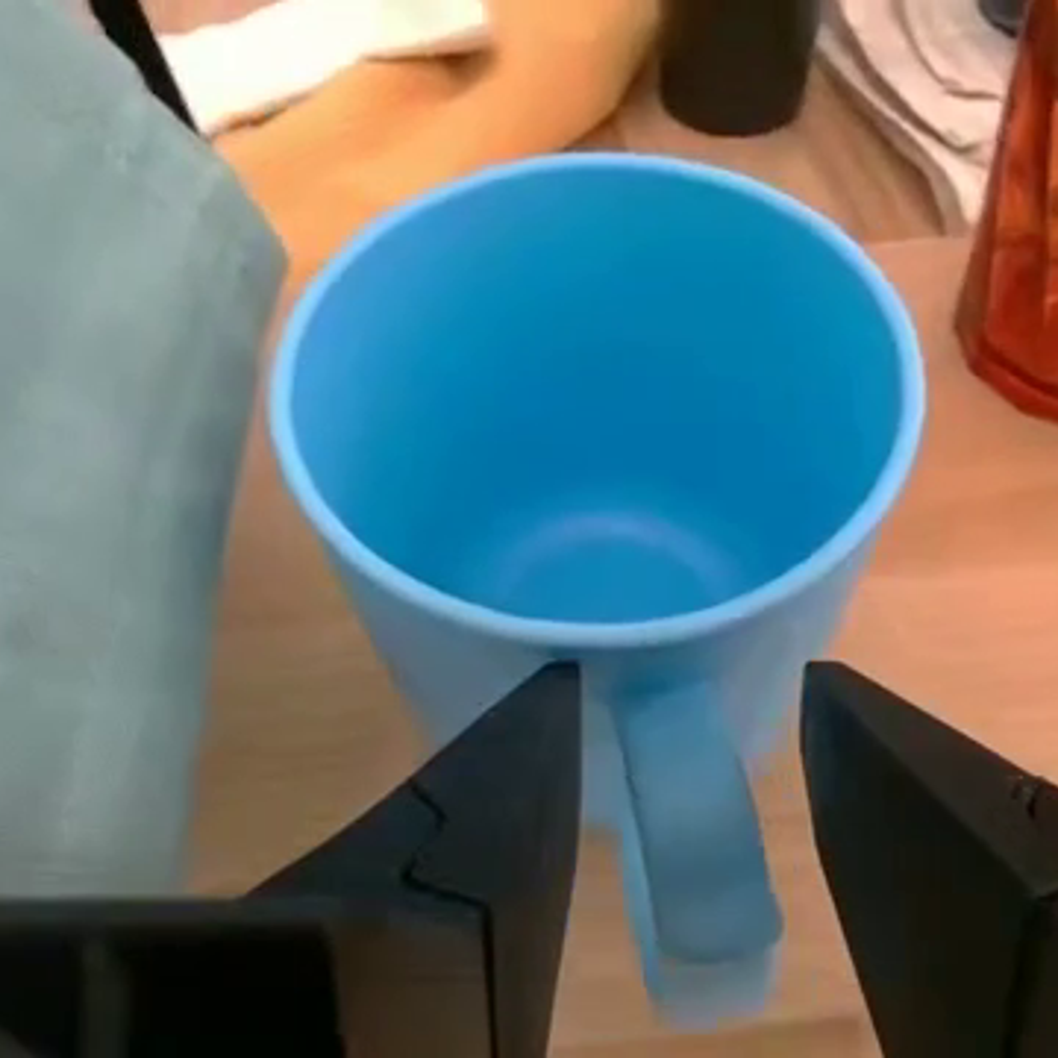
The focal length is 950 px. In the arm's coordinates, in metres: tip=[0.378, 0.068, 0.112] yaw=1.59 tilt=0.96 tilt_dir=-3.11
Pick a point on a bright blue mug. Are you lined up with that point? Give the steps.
Bright blue mug: at (601, 377)
Where the gripper would land, going straight down: (706, 697)
Error right in the image ≈ -0.014 m
Error up in the image ≈ 0.075 m
Image right, in the arm's axes = (cos(yaw), sin(yaw)) = (cos(1.59), sin(1.59)) = (-0.019, 1.000)
Image up, in the arm's axes = (-sin(yaw), cos(yaw)) = (-1.000, -0.019)
Move = error right × image right + error up × image up = -0.014 × (-0.019, 1.000) + 0.075 × (-1.000, -0.019) = (-0.075, -0.015) m
Goal = tip + move = (0.378, 0.068) + (-0.075, -0.015) = (0.303, 0.053) m
Length of the move = √((-0.075)² + (-0.015)²) = 0.076 m
Lined up (within 0.02 m)? 0.076 ≥ 0.02, so no
